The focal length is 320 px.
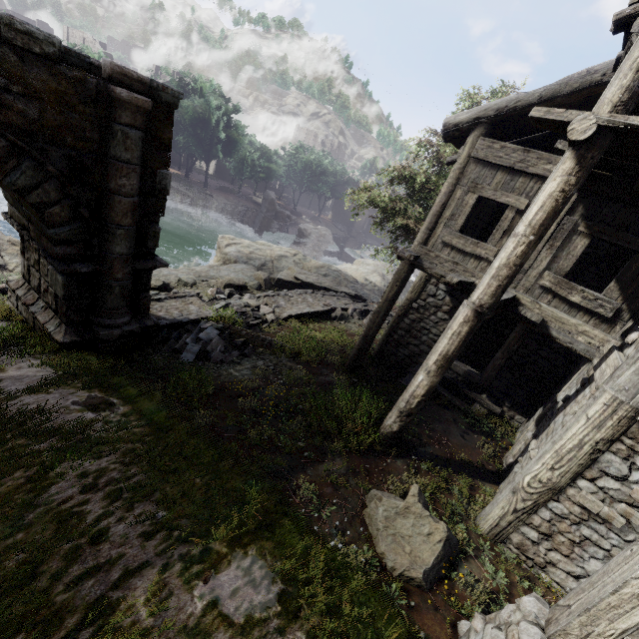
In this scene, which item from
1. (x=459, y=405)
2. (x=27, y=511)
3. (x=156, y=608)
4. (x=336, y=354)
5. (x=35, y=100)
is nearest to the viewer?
(x=156, y=608)

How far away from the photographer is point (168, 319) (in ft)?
32.3

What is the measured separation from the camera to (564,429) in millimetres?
4746

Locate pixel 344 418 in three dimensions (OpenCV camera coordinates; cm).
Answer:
(52, 203, 652)

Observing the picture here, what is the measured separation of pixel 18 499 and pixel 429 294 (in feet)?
34.2

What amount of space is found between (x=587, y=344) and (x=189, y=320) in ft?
33.6

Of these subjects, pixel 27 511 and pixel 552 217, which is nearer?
pixel 27 511

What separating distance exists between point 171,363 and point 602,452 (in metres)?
8.41

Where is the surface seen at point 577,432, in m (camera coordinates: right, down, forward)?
(3.66, 1.61, 4.54)

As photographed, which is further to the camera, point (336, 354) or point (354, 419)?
point (336, 354)

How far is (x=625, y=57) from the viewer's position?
4.05 meters

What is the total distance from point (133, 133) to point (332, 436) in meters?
7.03

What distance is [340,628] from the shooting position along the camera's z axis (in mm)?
3469

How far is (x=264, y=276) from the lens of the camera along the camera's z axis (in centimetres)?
1798

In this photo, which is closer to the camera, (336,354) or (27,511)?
(27,511)

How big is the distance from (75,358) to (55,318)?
1.43 meters

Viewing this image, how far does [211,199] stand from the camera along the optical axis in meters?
43.0

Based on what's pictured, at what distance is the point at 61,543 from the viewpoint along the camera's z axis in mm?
3502

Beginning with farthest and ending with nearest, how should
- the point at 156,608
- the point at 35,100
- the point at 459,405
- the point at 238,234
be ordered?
the point at 238,234 → the point at 459,405 → the point at 35,100 → the point at 156,608

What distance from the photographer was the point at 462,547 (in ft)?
16.3

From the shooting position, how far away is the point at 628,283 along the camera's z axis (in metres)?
5.97

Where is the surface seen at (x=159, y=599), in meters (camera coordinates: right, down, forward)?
(-1.66, 2.90, 3.31)

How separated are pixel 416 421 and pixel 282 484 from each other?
4508 mm
